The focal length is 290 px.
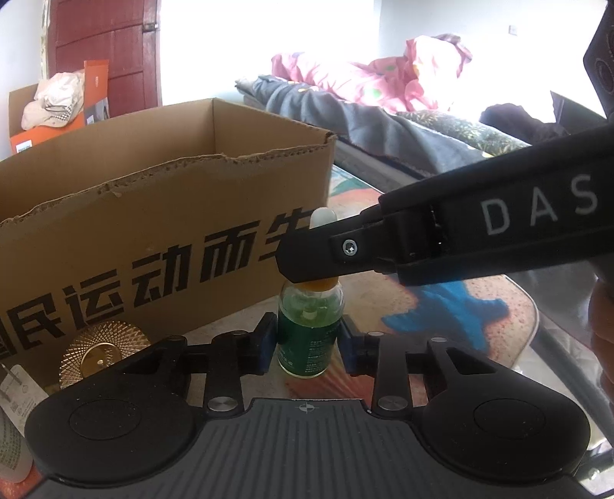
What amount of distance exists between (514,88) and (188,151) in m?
0.89

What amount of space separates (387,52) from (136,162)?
2.65 metres

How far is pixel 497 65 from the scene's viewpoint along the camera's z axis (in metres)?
0.58

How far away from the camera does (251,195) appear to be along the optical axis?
147 mm

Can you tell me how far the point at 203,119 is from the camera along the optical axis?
0.964 ft

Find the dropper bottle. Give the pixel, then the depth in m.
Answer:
[310,330], 0.116 m

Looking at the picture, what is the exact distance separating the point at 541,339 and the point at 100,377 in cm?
37.6

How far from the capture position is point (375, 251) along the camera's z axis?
0.252ft

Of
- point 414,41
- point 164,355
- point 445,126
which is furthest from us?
point 414,41

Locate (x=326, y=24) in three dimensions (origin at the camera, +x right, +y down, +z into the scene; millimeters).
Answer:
(137, -1782, 1716)

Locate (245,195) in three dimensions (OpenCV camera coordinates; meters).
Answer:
(-0.033, -0.030, 0.144)

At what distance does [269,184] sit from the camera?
0.15m

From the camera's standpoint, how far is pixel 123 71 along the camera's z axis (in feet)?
4.22

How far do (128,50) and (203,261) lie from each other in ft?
6.55

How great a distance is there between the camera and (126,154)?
0.26m

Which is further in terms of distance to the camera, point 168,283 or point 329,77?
point 329,77

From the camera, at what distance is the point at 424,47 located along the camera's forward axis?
57.1 centimetres

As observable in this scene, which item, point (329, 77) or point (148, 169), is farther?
point (329, 77)
